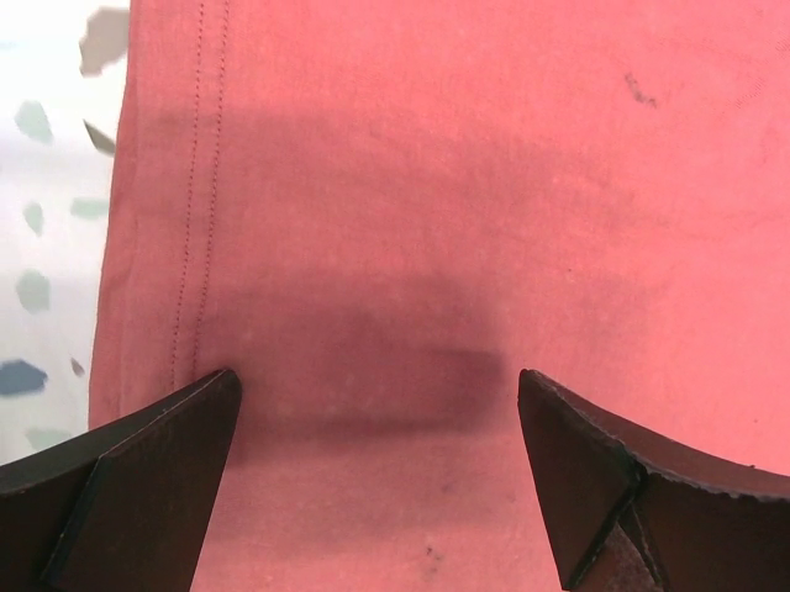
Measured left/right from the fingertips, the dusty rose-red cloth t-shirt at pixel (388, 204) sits 4 mm right.
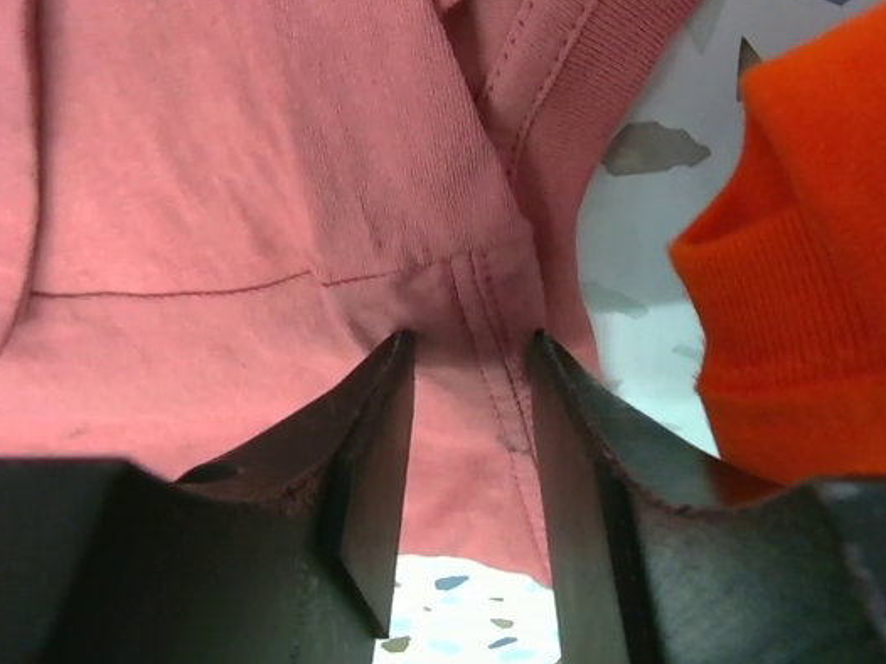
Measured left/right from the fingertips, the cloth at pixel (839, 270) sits 37 mm right.
